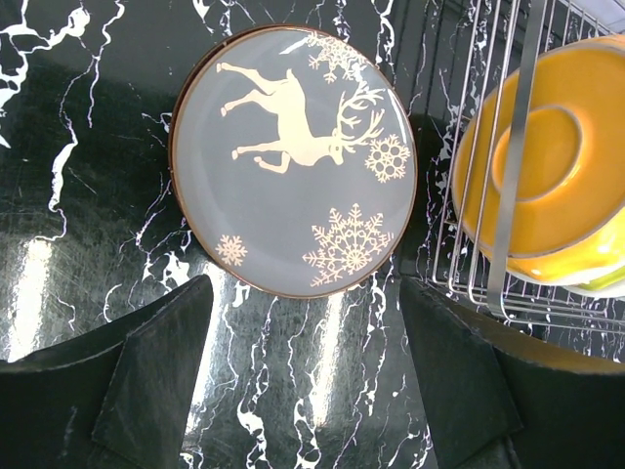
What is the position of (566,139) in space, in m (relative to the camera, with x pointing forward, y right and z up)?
(0.280, 0.188, 0.073)

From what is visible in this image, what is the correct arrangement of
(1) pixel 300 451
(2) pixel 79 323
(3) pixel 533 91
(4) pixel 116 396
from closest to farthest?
1. (4) pixel 116 396
2. (2) pixel 79 323
3. (3) pixel 533 91
4. (1) pixel 300 451

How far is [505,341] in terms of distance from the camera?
85 mm

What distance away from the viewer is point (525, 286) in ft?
1.60

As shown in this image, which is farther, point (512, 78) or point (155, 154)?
point (512, 78)

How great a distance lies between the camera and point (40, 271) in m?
0.26

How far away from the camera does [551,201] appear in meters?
0.28

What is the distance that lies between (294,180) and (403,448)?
316 mm

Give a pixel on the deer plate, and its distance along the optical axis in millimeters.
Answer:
(296,157), 315 millimeters

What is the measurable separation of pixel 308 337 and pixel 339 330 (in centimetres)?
3.3

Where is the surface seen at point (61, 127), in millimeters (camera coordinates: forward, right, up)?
(256, -172, 75)

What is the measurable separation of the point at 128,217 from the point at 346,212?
0.17 metres

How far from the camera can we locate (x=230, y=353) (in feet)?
1.05

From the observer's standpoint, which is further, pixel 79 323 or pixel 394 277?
pixel 394 277

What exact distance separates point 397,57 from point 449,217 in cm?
17.6

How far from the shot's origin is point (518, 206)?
0.30 m

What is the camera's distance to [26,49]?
246mm

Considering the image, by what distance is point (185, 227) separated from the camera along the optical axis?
0.973 feet
